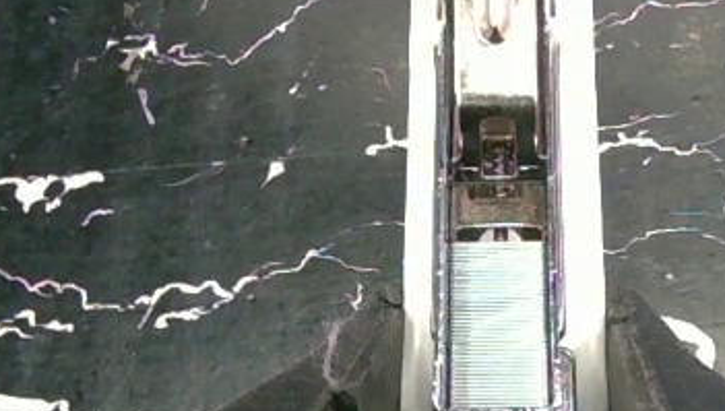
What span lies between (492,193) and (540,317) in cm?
1.8

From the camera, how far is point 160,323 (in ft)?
0.864

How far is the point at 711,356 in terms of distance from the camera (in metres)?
0.217

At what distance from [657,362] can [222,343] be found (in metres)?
0.172

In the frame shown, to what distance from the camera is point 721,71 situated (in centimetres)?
24.0

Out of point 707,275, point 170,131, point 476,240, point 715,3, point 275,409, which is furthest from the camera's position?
point 170,131

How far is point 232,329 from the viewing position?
0.842 feet

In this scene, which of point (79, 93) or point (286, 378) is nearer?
point (286, 378)

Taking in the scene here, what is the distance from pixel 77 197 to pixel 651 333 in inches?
8.23

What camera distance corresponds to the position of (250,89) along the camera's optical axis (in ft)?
0.916

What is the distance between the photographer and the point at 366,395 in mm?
107

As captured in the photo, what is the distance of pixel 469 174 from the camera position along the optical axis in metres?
0.124

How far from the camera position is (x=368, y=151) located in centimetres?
26.2

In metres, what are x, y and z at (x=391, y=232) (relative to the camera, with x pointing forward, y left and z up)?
(0.252, -0.009, -0.007)

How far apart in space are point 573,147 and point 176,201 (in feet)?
0.563

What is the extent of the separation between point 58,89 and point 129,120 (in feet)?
0.088

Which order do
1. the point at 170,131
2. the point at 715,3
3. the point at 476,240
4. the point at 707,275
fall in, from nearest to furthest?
the point at 476,240
the point at 707,275
the point at 715,3
the point at 170,131

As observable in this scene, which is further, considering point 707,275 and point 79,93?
point 79,93

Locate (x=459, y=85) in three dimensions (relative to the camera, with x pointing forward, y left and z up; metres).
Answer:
(0.128, -0.014, 0.017)

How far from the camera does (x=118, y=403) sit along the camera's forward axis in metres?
0.259

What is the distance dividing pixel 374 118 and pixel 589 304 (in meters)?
0.155

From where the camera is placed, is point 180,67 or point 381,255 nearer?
point 381,255

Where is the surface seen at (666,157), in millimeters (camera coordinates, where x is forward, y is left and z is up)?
(236, -83, 13)
